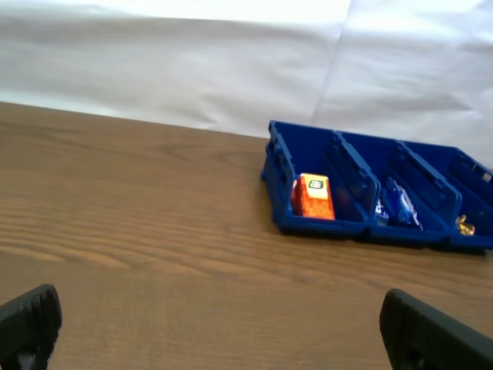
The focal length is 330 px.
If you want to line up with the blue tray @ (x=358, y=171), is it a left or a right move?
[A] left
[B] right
[B] right
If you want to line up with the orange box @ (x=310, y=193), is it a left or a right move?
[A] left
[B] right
[B] right
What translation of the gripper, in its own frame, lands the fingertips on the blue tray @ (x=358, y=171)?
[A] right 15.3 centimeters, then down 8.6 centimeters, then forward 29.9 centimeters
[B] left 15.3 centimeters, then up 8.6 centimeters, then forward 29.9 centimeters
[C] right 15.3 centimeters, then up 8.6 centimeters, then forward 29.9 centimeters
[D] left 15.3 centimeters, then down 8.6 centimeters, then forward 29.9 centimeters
[A] right 15.3 centimeters, then down 8.6 centimeters, then forward 29.9 centimeters
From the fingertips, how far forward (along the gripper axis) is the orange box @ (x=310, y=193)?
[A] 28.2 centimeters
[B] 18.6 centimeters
[A] 28.2 centimeters
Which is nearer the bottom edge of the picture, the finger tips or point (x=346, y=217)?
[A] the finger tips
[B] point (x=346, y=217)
[A] the finger tips
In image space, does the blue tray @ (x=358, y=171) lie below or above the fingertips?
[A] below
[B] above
[B] above
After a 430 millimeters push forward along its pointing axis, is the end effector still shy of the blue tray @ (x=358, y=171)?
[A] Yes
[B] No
[B] No
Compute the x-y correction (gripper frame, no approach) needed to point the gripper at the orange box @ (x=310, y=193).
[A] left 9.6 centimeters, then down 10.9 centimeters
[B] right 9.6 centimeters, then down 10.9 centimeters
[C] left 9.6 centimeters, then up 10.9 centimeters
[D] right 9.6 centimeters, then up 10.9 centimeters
[B] right 9.6 centimeters, then down 10.9 centimeters
